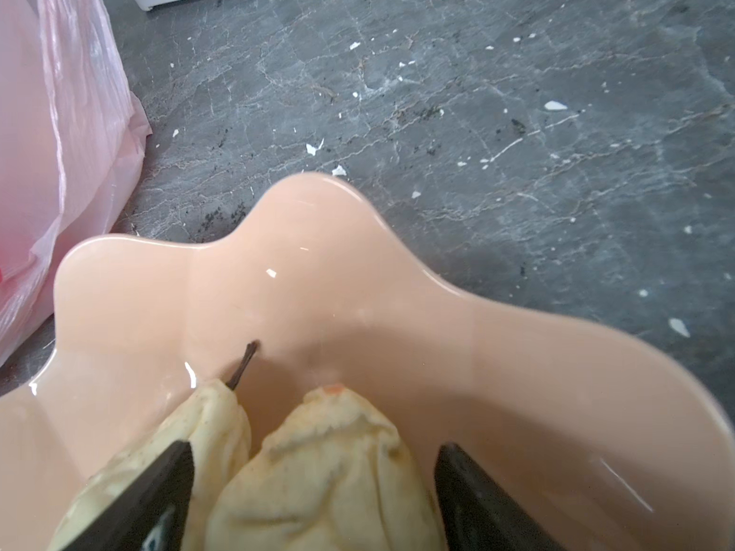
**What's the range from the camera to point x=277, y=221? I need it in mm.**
Seen from the camera, point x=277, y=221 lies at a depth of 108 millimeters.

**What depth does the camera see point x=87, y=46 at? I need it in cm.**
The distance from the camera to point x=87, y=46 is 13.4 centimeters.

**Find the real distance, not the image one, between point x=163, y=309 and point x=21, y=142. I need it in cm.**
distance from point x=163, y=309 to point x=21, y=142 is roughly 10.7 centimeters

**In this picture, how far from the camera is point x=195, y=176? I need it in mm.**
From the viewpoint of this photo, point x=195, y=176 is 199 millimeters away.

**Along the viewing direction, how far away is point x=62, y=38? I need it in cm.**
The distance from the camera to point x=62, y=38 is 12.6 centimeters.

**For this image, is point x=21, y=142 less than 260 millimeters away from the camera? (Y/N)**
Y.

